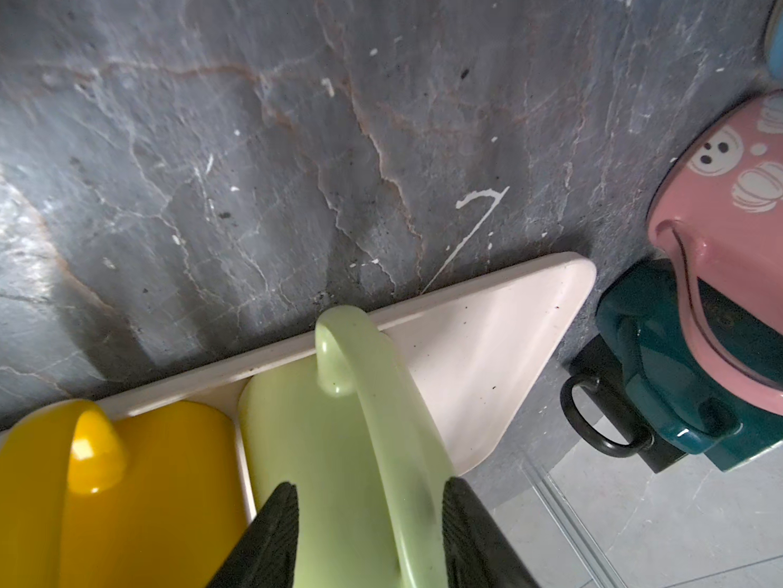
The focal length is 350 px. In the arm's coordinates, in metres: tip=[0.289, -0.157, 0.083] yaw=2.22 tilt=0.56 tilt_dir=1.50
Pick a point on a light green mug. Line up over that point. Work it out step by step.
Light green mug: pixel (337, 428)
Where the gripper would land: (308, 357)
Error right in the picture ≈ 0.002 m
Error up in the picture ≈ -0.011 m
Picture right, in the arm's axes = (cos(yaw), sin(yaw)) = (cos(2.22), sin(2.22)) = (-0.605, 0.797)
Picture up, in the arm's axes = (-sin(yaw), cos(yaw)) = (-0.797, -0.605)
Move = error right · picture right + error up · picture up = 0.002 · (-0.605, 0.797) + (-0.011) · (-0.797, -0.605) = (0.008, 0.008) m
Goal = tip + move = (0.289, -0.157) + (0.008, 0.008) = (0.297, -0.149) m
Length of the move = √(0.008² + 0.008²) = 0.011 m
Lined up to begin with (within 0.02 m)? 0.011 < 0.02, so yes
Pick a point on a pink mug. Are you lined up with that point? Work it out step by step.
Pink mug: pixel (763, 216)
Where the gripper would land: (308, 357)
Error right in the picture ≈ 0.202 m
Error up in the picture ≈ 0.015 m
Picture right, in the arm's axes = (cos(yaw), sin(yaw)) = (cos(2.22), sin(2.22)) = (-0.605, 0.797)
Picture up, in the arm's axes = (-sin(yaw), cos(yaw)) = (-0.797, -0.605)
Move = error right · picture right + error up · picture up = 0.202 · (-0.605, 0.797) + 0.015 · (-0.797, -0.605) = (-0.134, 0.152) m
Goal = tip + move = (0.289, -0.157) + (-0.134, 0.152) = (0.155, -0.005) m
Length of the move = √((-0.134)² + 0.152²) = 0.203 m
Lined up (within 0.02 m)? 0.203 ≥ 0.02, so no
